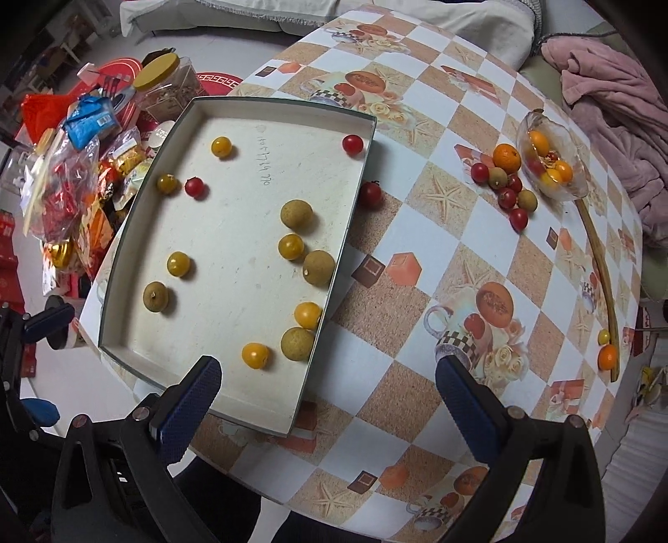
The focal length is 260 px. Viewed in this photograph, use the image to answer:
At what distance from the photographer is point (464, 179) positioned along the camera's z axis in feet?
0.755

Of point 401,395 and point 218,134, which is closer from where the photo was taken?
point 401,395

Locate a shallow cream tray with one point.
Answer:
[201,105]

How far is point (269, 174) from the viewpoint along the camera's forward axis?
22.5cm

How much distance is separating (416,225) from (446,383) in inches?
6.46

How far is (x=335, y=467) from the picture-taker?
197 millimetres

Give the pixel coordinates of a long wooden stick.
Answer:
[599,267]

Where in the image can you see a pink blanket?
[614, 88]

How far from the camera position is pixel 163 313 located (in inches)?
8.29

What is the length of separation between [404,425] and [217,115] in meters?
0.385

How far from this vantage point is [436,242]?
0.730ft

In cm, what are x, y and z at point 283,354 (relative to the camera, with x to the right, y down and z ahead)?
(-3.8, 5.8, 20.9)

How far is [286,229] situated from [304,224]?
19 millimetres

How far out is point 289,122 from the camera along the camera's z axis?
0.232 m

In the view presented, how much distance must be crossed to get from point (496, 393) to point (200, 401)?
10.34 inches

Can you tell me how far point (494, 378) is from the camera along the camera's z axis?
0.207m

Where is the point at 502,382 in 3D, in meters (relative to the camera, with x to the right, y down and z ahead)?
(0.180, 0.101, 0.207)

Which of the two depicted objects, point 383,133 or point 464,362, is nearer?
point 464,362

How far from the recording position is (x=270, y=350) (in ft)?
0.685

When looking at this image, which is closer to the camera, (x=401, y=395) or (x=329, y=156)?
(x=401, y=395)
